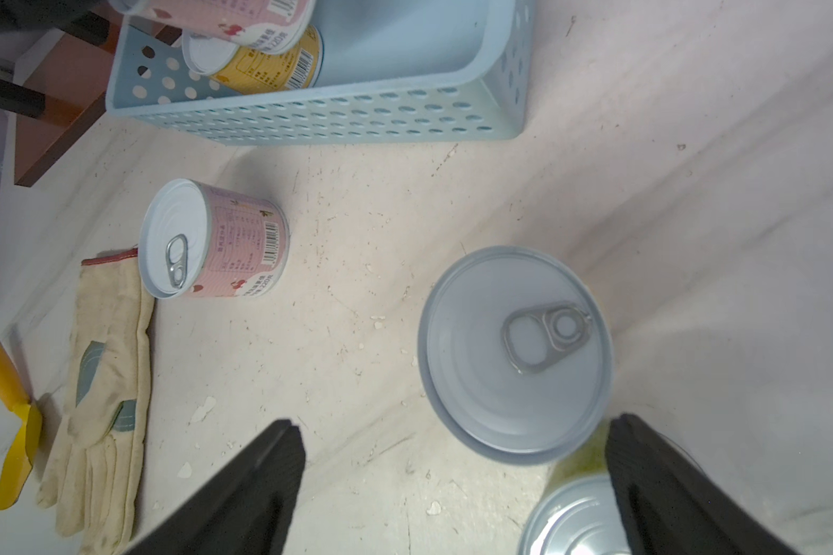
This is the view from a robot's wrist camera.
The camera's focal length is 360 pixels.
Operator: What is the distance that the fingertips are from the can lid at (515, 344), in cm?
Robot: 5.0
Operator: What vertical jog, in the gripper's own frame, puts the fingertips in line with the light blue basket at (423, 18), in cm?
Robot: up 10.2
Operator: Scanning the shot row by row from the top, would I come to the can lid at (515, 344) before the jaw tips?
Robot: yes
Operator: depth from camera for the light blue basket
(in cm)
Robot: 25.2
